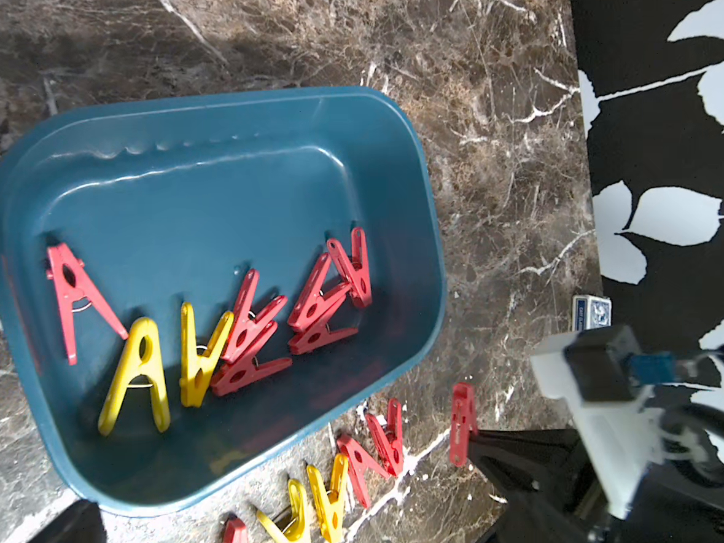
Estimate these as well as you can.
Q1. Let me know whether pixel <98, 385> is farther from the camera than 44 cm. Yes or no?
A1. no

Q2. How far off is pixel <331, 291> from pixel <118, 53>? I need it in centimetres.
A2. It comes to 19.4 cm.

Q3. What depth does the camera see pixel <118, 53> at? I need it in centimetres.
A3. It's 21.6 cm away.

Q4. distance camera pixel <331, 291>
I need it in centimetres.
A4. 30.8 cm, roughly.

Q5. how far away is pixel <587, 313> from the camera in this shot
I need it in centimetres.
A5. Close to 56.7 cm.

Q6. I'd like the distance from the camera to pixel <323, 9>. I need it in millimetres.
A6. About 317 mm.

